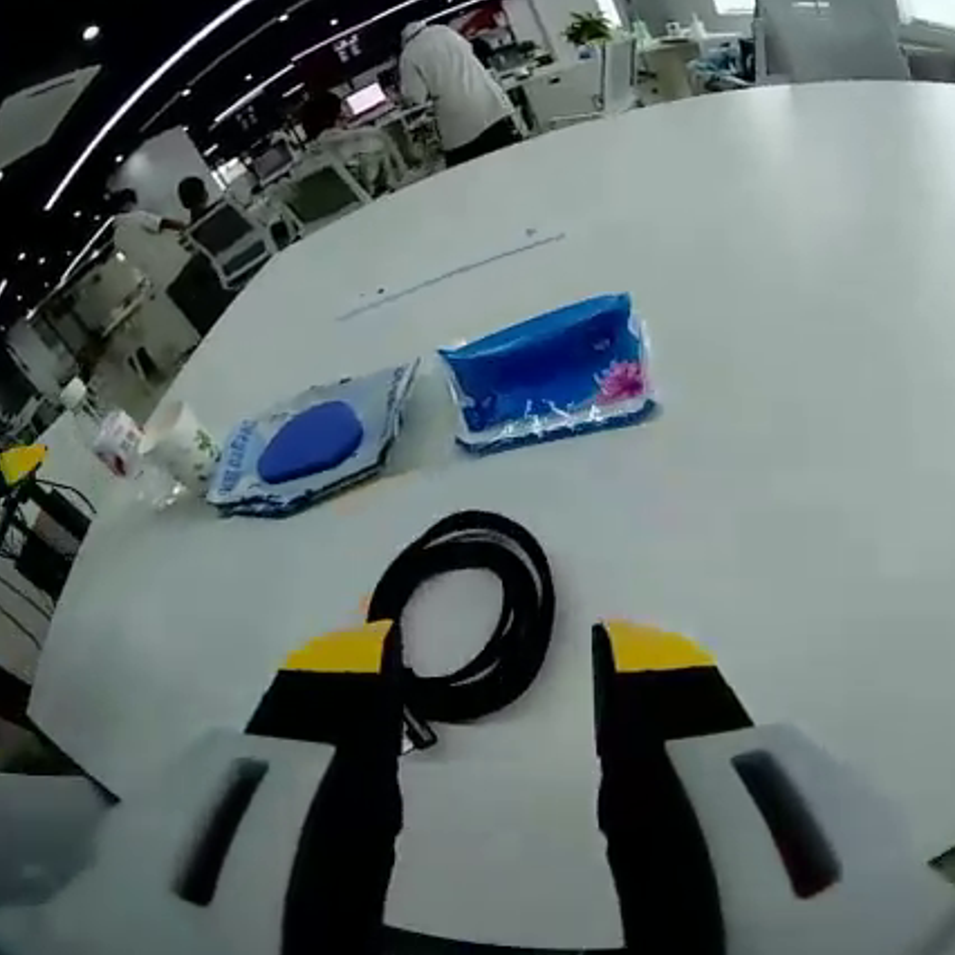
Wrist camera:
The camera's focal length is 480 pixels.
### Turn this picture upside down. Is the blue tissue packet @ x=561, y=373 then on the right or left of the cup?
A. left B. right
A.

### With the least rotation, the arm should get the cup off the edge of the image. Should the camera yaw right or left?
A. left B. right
B.

